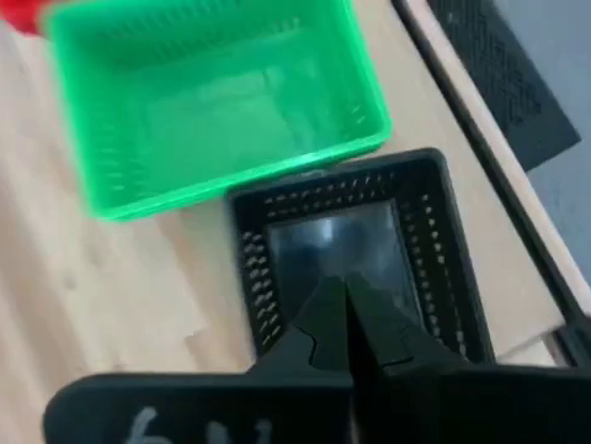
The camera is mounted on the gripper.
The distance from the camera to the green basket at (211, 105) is 0.311 m.
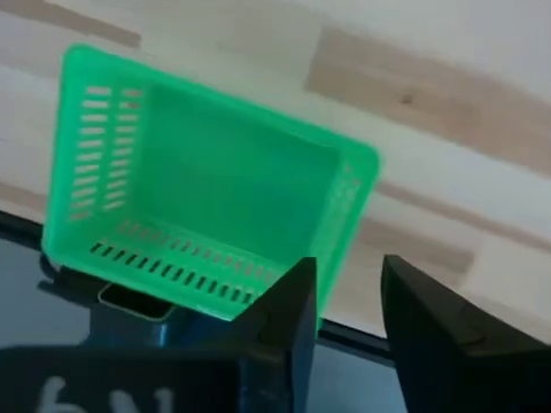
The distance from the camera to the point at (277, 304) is 0.073 m.
